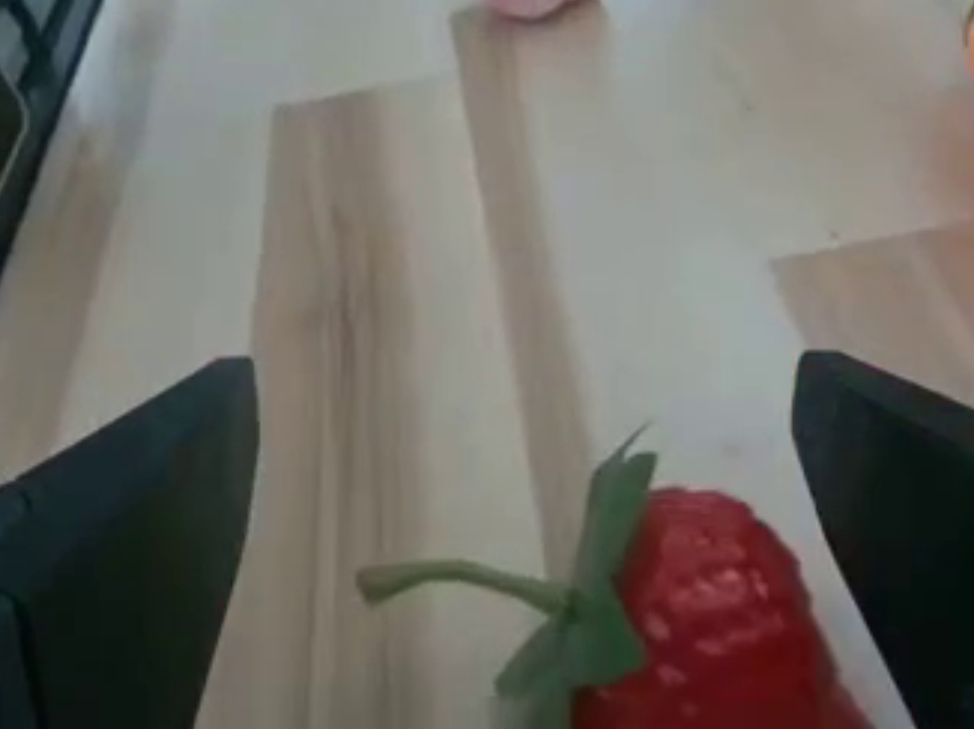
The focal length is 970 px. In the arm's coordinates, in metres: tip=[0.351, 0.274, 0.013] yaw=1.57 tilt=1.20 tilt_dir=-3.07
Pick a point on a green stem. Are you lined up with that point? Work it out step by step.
Green stem: pixel (383, 581)
Going straight down, the gripper lands at: (554, 521)
Offset right in the picture ≈ -0.022 m
Offset up in the picture ≈ -0.007 m
Picture right, in the arm's axes = (cos(yaw), sin(yaw)) = (cos(1.57), sin(1.57)) = (0.001, 1.000)
Picture up, in the arm's axes = (-sin(yaw), cos(yaw)) = (-1.000, 0.001)
Move = offset right · picture right + offset up · picture up = -0.022 · (0.001, 1.000) + (-0.007) · (-1.000, 0.001) = (0.007, -0.022) m
Goal = tip + move = (0.351, 0.274) + (0.007, -0.022) = (0.358, 0.252) m
Length of the move = √(0.007² + (-0.022)²) = 0.023 m
Lined up (within 0.02 m)? 0.023 ≥ 0.02, so no
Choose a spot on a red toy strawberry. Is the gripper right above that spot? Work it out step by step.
Red toy strawberry: pixel (676, 661)
Going straight down, the gripper lands at: (554, 521)
Offset right in the picture ≈ 0.012 m
Offset up in the picture ≈ -0.027 m
Picture right, in the arm's axes = (cos(yaw), sin(yaw)) = (cos(1.57), sin(1.57)) = (0.001, 1.000)
Picture up, in the arm's axes = (-sin(yaw), cos(yaw)) = (-1.000, 0.001)
Move = offset right · picture right + offset up · picture up = 0.012 · (0.001, 1.000) + (-0.027) · (-1.000, 0.001) = (0.027, 0.012) m
Goal = tip + move = (0.351, 0.274) + (0.027, 0.012) = (0.378, 0.286) m
Length of the move = √(0.027² + 0.012²) = 0.030 m
Lined up (within 0.02 m)? 0.030 ≥ 0.02, so no
